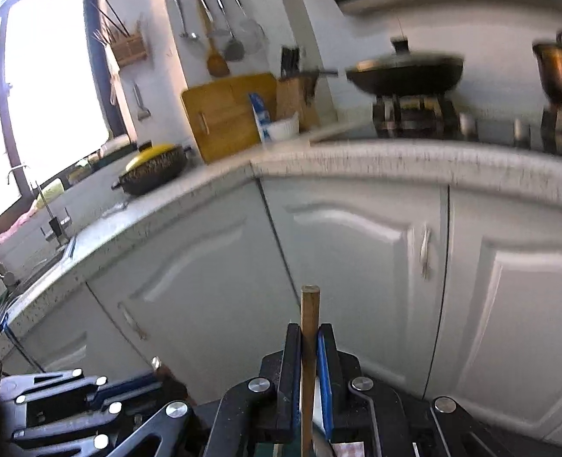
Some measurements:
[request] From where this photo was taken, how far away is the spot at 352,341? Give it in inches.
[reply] 29.0 in
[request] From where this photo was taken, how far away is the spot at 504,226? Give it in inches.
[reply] 11.2 in
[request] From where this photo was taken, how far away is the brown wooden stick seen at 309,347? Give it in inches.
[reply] 4.3 in
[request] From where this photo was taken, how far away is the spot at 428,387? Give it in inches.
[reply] 22.3 in
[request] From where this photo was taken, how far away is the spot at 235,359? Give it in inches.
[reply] 27.5 in
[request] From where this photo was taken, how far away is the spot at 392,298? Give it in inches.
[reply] 20.7 in
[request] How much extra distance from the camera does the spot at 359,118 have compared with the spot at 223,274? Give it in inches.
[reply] 12.8 in
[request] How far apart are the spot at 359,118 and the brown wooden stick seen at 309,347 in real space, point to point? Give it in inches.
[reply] 40.6 in
